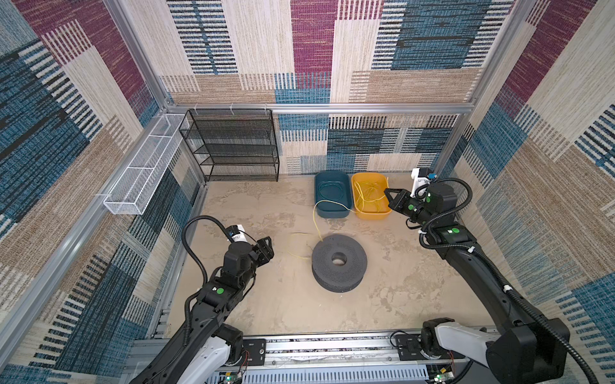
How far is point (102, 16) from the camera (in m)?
0.683
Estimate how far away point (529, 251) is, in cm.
74.3
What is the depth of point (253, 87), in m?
0.922
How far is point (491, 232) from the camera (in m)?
0.905
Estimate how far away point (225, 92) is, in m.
0.928
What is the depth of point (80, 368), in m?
0.584
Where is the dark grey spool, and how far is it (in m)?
(339, 262), 0.926 m
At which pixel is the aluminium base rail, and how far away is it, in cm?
(350, 358), 73.3 cm
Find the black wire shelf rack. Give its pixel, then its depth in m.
(226, 144), 1.122 m
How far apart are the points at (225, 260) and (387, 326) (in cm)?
57.1
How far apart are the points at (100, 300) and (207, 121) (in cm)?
71.7
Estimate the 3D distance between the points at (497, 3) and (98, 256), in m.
1.371
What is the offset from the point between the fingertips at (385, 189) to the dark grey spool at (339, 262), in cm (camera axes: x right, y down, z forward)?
-13.0, 27.0, 14.0
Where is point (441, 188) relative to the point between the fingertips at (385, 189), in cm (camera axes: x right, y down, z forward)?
8.0, 0.4, -19.1
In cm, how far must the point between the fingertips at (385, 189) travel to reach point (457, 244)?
29.2
